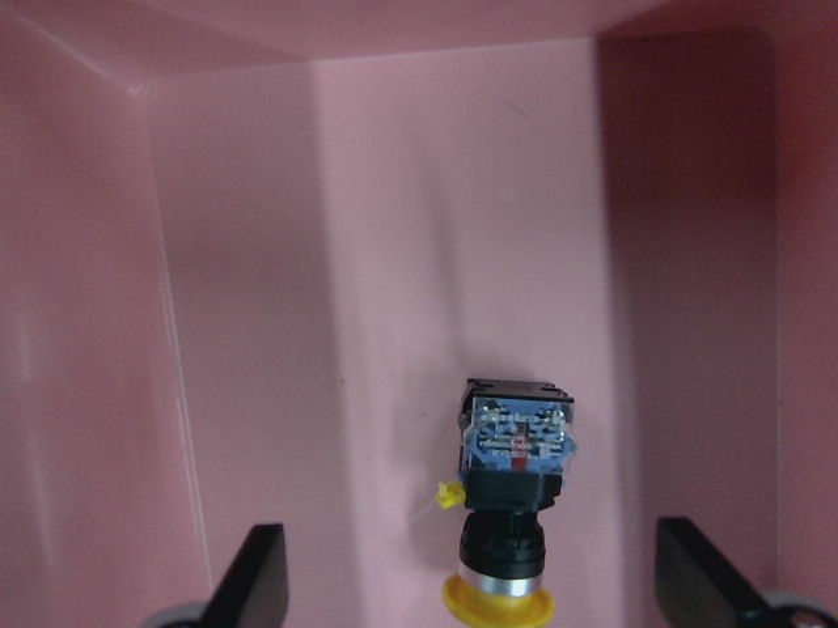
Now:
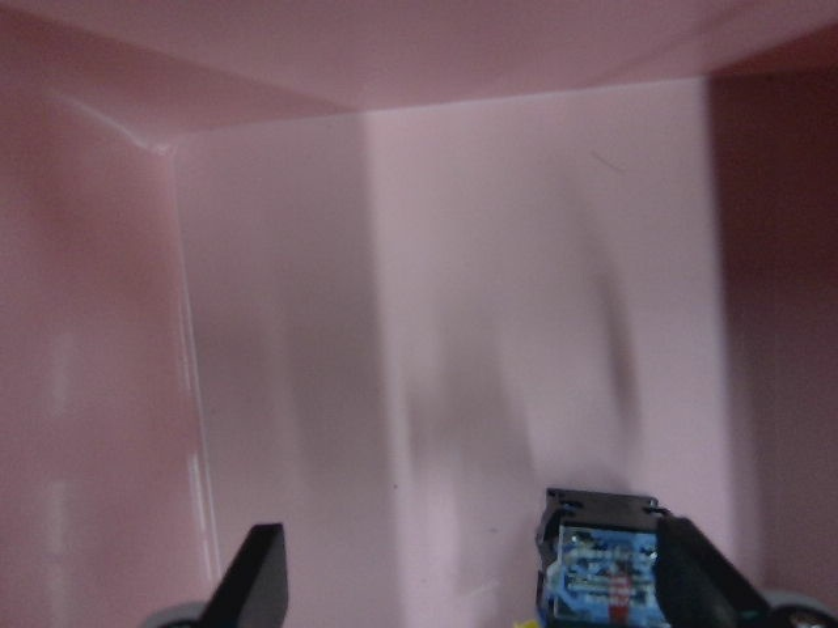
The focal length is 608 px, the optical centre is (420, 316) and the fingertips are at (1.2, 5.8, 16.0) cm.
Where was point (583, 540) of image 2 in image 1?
[491, 408]
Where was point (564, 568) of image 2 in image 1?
[476, 430]
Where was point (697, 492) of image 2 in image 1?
[586, 381]
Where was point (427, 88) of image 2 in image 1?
[365, 42]
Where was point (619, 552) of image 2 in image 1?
[519, 416]
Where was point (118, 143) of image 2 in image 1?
[96, 83]
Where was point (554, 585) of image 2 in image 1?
[468, 444]
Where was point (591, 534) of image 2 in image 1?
[497, 402]
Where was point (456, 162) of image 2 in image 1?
[390, 107]
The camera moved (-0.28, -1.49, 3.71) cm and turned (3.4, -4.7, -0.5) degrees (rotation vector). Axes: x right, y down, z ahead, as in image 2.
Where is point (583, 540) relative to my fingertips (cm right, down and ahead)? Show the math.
Match in image 1: (491, 408)
Lens distortion: small
Corrected for the turn = (491, 408) rotated by (-3.4, 4.7, 0.5) degrees = (542, 448)
Shift in y = 448 - 540 = -92 px
Pixels from centre = 448 - 316 = 132 px
Depth = (focal length * move down - pixels from centre * move ahead) / shift = (608 * (-1.49) - 132 * 3.71) / (-92) = (-905.92 - 489.72) / (-92) = -1395.64 / (-92) = 15.2 cm
Right of the camera = (x - centre x) * depth / focal length = (583 - 420) * 15.2 / 608 = 4.1 cm
Down from the camera = (y - centre y) * depth / focal length = (540 - 316) * 15.2 / 608 = 5.6 cm
Offset = (right, down, depth) - fingertips = (4.1, 5.6, 15.2) - (1.2, 5.8, 16.0) = (2.9, -0.2, -0.8) cm
Between the fingers? maybe
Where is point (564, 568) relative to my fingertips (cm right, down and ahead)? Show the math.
Match in image 1: (476, 430)
Lens distortion: small
Corrected for the turn = (476, 430) rotated by (-3.4, 4.7, 0.5) degrees = (527, 470)
Shift in y = 470 - 568 = -98 px
Pixels from centre = 470 - 316 = 154 px
Depth = (focal length * move down - pixels from centre * move ahead) / shift = (608 * (-1.49) - 154 * 3.71) / (-98) = (-905.92 - 571.34) / (-98) = -1477.26 / (-98) = 15.1 cm
Right of the camera = (x - centre x) * depth / focal length = (564 - 420) * 15.1 / 608 = 3.6 cm
Down from the camera = (y - centre y) * depth / focal length = (568 - 316) * 15.1 / 608 = 6.3 cm
Offset = (right, down, depth) - fingertips = (3.6, 6.3, 15.1) - (1.2, 5.8, 16.0) = (2.4, 0.5, -0.9) cm
Between the fingers? maybe
